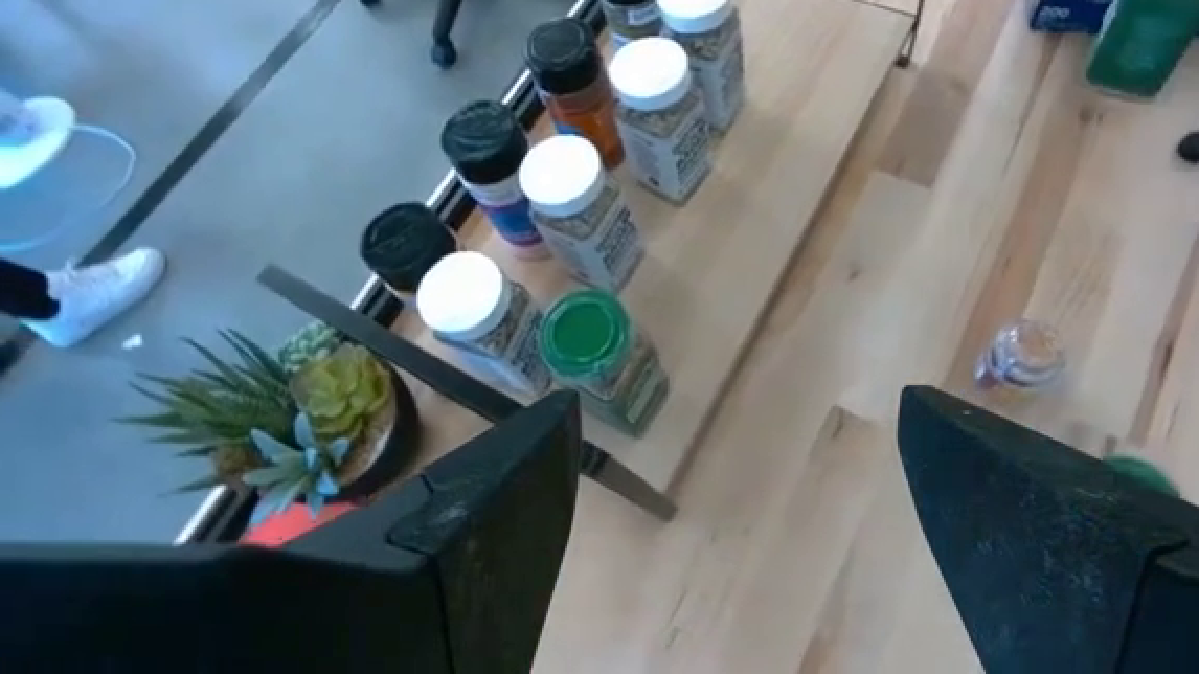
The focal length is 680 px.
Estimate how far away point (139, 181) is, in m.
1.719
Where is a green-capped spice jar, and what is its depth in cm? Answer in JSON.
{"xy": [599, 356], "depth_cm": 31.1}
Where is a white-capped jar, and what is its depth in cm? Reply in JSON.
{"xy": [660, 107], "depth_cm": 37.8}
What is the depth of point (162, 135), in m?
1.776
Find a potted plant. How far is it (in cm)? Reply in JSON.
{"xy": [298, 419], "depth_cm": 38.5}
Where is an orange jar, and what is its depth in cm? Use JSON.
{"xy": [563, 57], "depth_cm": 39.4}
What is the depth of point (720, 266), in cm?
44.1
